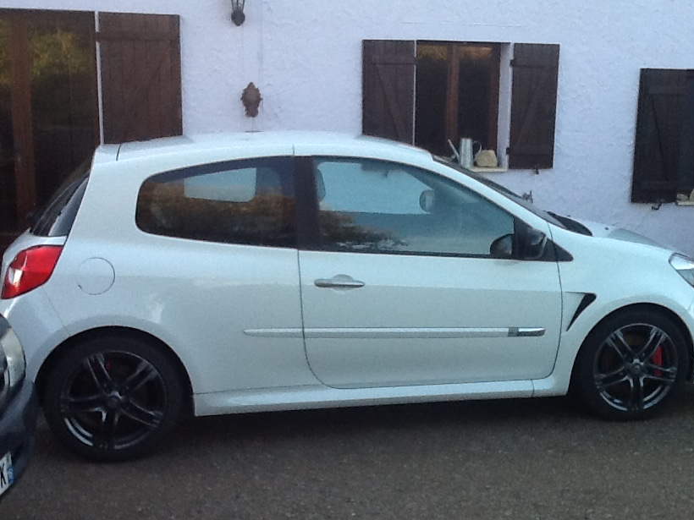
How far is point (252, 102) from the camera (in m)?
9.05
